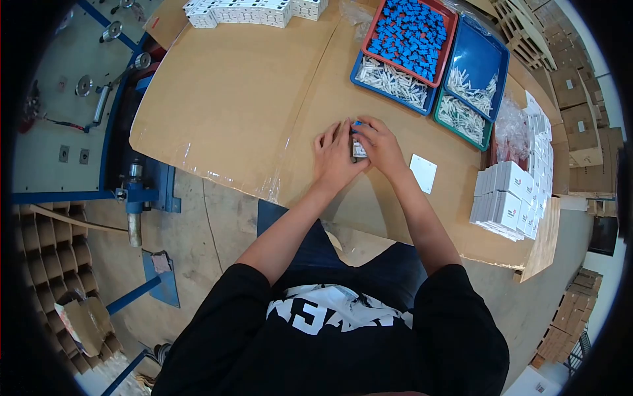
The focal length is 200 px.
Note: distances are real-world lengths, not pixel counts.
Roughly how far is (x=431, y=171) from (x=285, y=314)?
49.2 centimetres

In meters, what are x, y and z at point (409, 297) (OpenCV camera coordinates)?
(0.237, 0.284, 0.455)

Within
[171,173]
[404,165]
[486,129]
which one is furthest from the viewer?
[171,173]

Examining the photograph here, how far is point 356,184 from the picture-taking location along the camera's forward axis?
1.617ft

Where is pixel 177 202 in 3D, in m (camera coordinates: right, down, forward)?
(-0.972, 0.072, 1.118)

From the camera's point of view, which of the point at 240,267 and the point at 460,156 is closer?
the point at 240,267

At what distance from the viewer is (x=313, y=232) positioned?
509 mm

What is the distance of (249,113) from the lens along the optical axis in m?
0.494

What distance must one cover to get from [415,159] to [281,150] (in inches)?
13.77

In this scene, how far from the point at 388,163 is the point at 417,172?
0.467 feet

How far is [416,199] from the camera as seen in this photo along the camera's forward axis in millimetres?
398

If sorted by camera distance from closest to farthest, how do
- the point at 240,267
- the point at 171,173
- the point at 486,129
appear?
the point at 240,267 < the point at 486,129 < the point at 171,173

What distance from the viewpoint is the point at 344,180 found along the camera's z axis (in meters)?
0.444

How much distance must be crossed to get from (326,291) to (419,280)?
303 mm

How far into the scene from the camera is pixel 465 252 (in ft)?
1.683

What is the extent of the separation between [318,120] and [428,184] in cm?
33.9

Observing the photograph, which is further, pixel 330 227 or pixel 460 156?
pixel 330 227

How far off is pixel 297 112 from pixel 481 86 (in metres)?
0.600

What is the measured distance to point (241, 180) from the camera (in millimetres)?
483

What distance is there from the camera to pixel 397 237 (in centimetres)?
49.9

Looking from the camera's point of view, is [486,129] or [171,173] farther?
[171,173]

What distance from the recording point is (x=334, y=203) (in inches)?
19.30

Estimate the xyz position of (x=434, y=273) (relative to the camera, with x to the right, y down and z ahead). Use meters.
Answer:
(0.246, 0.177, 0.366)
